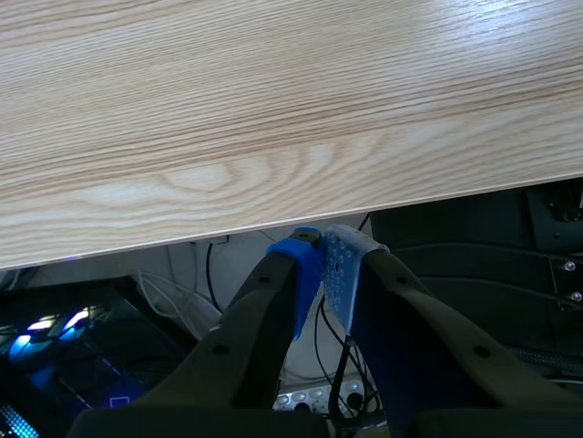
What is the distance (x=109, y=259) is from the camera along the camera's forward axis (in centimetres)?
100.8

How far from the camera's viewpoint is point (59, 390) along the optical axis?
0.79m

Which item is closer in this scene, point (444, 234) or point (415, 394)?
point (415, 394)

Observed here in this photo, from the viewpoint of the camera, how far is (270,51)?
0.18m

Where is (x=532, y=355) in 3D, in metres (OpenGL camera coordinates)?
(0.223, -0.120, -0.332)

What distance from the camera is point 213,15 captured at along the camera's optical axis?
18.7cm

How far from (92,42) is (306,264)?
18.4 centimetres

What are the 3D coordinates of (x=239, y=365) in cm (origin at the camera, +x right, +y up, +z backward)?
(-1.0, -2.4, -6.2)

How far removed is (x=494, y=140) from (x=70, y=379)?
3.112 feet

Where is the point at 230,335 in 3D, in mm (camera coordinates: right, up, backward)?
(-12, -21, -69)

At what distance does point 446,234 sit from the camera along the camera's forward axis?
0.37 m

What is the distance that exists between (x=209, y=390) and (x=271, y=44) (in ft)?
0.56

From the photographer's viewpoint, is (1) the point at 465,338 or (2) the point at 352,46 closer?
(1) the point at 465,338

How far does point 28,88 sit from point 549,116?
0.27 meters

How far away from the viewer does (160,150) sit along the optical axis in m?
0.19

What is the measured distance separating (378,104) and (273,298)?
12.6cm

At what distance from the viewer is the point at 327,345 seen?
0.91 meters

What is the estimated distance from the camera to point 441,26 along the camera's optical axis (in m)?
0.17

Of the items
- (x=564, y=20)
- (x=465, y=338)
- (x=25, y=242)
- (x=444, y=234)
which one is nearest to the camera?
(x=465, y=338)

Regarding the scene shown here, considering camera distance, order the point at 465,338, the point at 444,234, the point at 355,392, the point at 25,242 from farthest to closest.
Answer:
1. the point at 355,392
2. the point at 444,234
3. the point at 25,242
4. the point at 465,338

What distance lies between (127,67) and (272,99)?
83mm

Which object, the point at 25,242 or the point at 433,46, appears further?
the point at 25,242

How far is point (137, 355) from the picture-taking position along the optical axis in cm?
87.0
